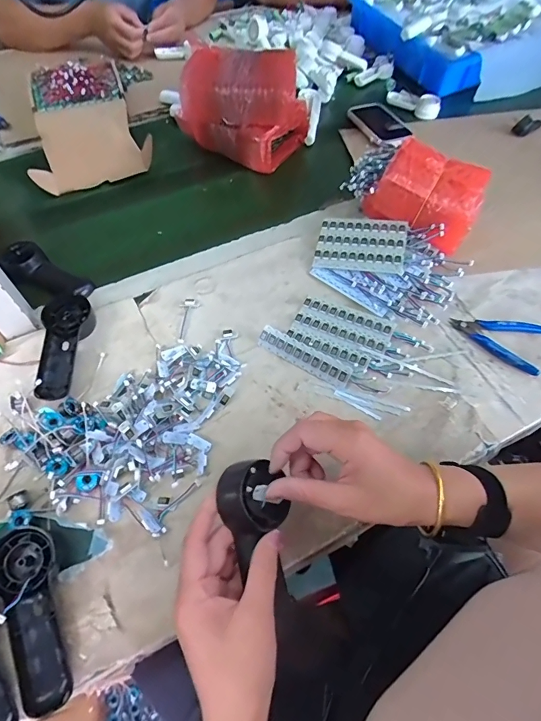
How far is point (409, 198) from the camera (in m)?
0.56
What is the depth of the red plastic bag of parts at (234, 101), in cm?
70.5
